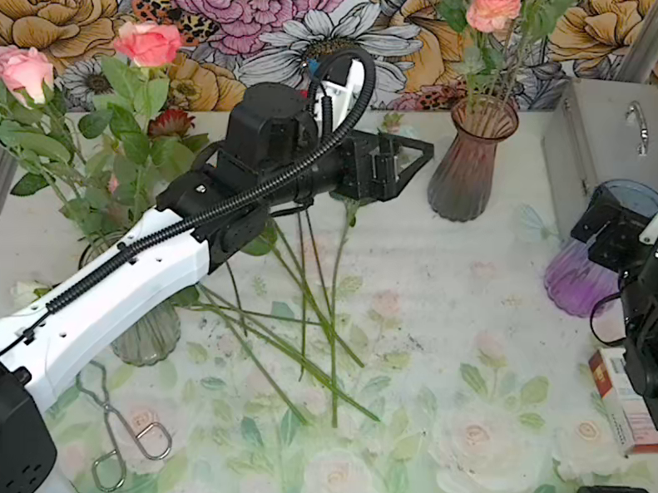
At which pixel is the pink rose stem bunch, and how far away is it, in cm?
(7, 88), 66.5 cm
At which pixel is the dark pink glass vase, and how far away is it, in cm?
(456, 187), 102.6 cm
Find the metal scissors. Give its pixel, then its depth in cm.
(108, 474), 82.5 cm
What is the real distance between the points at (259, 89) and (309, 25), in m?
0.57
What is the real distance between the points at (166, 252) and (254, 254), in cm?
52.7
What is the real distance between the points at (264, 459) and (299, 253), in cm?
32.2
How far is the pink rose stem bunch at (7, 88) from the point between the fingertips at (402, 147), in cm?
43.1
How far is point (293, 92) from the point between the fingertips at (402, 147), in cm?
18.7
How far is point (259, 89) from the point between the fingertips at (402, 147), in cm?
21.1
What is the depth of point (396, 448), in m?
0.84
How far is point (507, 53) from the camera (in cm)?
116.6
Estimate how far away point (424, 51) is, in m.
1.16
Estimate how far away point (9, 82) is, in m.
0.66
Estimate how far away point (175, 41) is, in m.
0.74
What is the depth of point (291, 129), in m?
0.57
